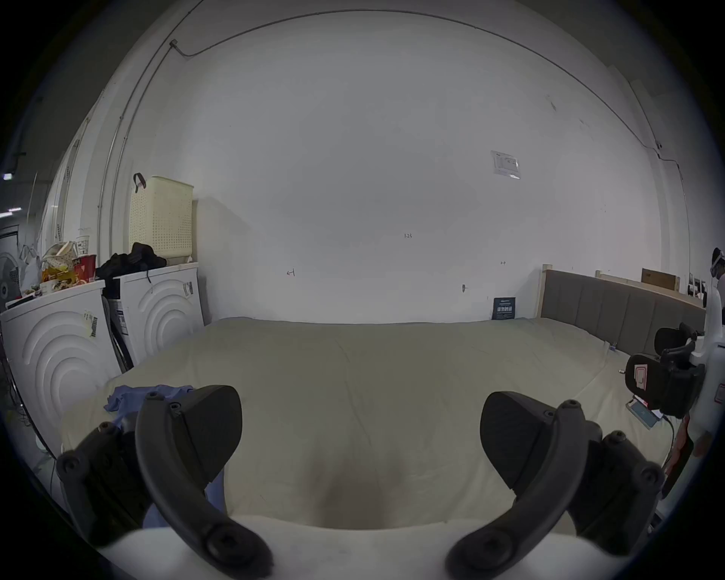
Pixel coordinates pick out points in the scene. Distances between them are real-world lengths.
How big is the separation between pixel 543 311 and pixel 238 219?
1.96m

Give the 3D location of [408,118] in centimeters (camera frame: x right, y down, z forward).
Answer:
(26.2, -101.0, 96.9)

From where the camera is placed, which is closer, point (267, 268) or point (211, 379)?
point (211, 379)

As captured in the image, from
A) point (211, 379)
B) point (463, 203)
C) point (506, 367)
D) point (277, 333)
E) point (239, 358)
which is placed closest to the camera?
point (211, 379)

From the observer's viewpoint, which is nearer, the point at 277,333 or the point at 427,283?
the point at 277,333

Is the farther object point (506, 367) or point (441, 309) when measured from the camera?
point (441, 309)

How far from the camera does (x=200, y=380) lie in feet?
1.63

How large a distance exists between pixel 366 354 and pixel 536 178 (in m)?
1.53

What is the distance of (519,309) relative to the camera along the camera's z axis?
114.7 cm

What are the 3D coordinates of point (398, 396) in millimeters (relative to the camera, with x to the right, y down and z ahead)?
(92, 273, 508)

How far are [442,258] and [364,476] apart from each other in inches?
41.90

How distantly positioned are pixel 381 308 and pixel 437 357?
502 millimetres

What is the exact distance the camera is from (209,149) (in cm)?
100.9

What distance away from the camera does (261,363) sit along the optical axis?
65.6 cm

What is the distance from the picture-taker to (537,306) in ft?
3.64

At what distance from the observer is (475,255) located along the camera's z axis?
1.10 metres

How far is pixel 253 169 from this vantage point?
1.04 m

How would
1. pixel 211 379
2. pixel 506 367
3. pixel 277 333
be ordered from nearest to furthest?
pixel 211 379, pixel 506 367, pixel 277 333

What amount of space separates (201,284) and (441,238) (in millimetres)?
1528

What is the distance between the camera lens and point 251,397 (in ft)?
1.55

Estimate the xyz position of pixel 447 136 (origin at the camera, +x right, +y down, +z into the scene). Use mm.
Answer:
(494, -911, 981)

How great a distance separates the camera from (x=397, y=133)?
0.99m

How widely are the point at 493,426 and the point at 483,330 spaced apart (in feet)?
3.42
